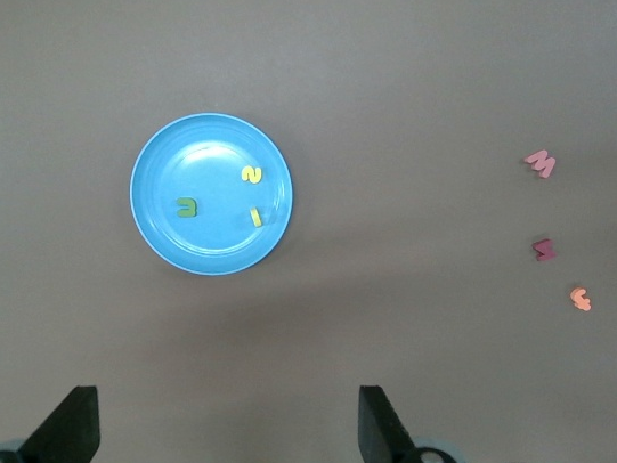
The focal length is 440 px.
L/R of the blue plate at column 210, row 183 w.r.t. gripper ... Left
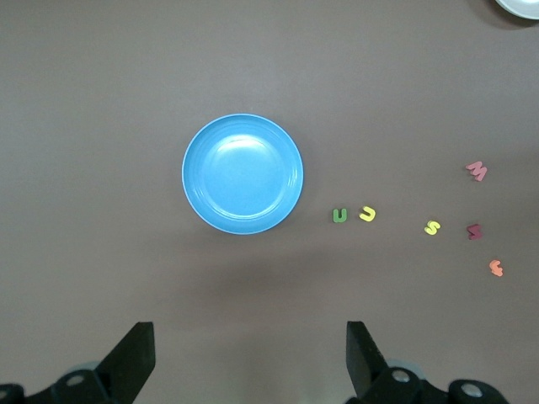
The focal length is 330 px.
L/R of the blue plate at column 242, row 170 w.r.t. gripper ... Left
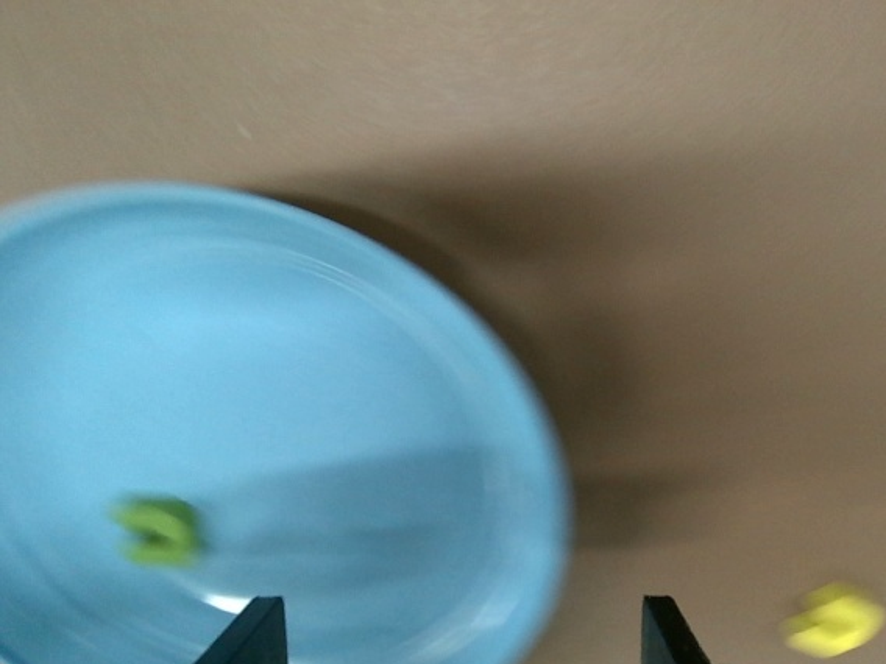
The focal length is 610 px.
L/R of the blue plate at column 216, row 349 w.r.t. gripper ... Left
